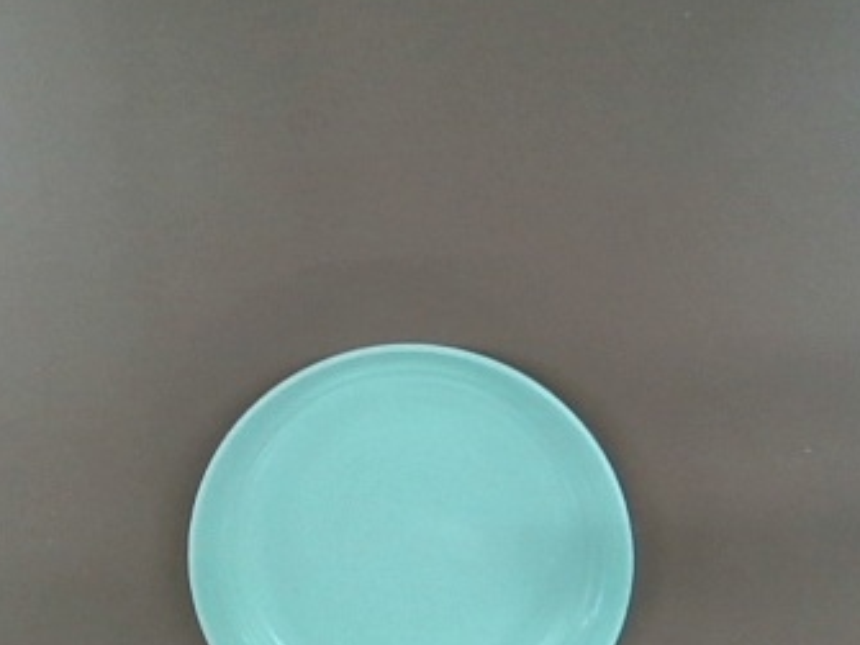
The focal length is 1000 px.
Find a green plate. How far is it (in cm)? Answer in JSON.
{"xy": [414, 546], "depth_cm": 46.3}
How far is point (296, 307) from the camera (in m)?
0.456
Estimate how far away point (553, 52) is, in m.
0.434
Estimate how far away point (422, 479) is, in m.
0.458
